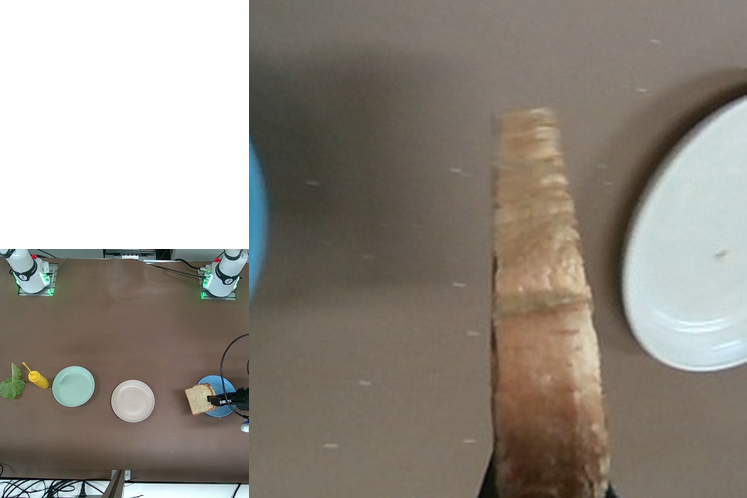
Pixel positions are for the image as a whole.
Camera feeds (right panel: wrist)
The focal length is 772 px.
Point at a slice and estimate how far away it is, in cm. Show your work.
Position in the image: (547, 336)
Endpoints: (492, 380), (600, 380)
Span in pixels = 600 - 492 = 108 px
True span ≈ 1.7 cm
Depth = focal length · true span / span in pixels = 772 · 1.7 / 108 = 12.2 cm
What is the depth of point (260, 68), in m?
0.310
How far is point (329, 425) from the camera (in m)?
0.401
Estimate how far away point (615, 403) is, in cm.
50.7
